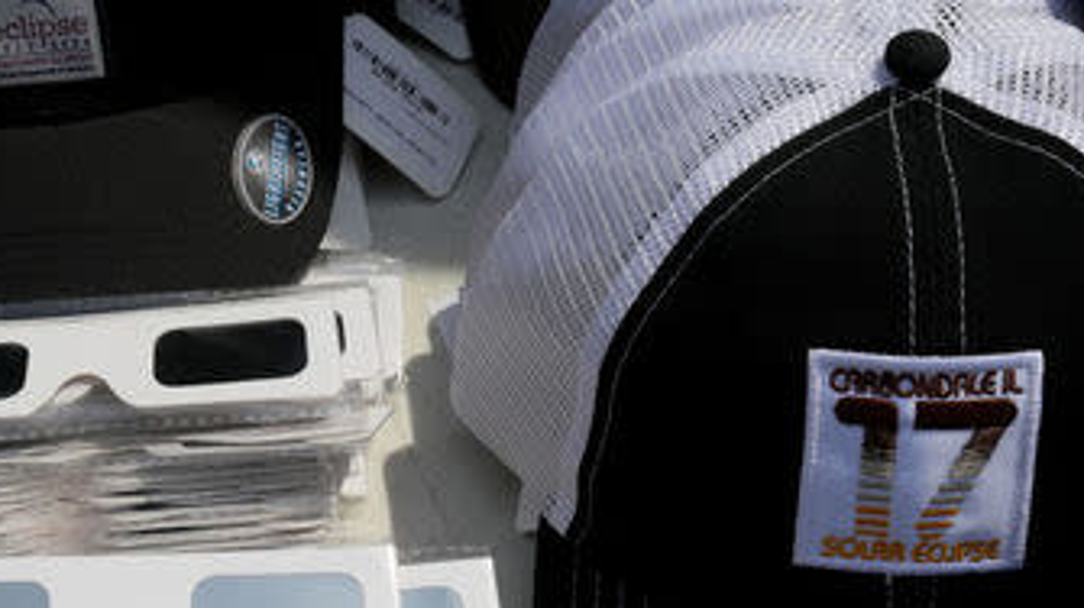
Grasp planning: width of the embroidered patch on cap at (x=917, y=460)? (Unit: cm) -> I'd estimate 5.7 centimeters.
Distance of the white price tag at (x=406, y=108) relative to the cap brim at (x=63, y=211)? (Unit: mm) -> I'd say 117 millimeters.
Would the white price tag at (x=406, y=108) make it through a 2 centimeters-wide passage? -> no
